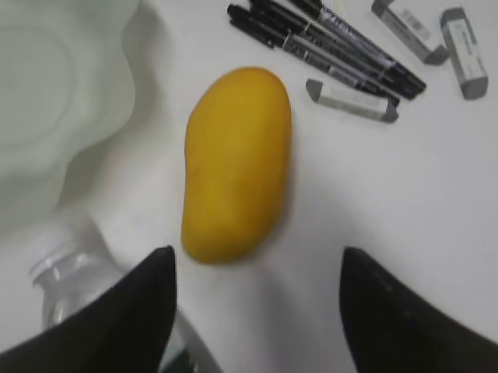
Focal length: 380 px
The mango @ (239, 130) lies roughly 0.10 meters from the fingertips.
From the fingertips, the distance to the pen @ (331, 17) comes to 0.22 meters.
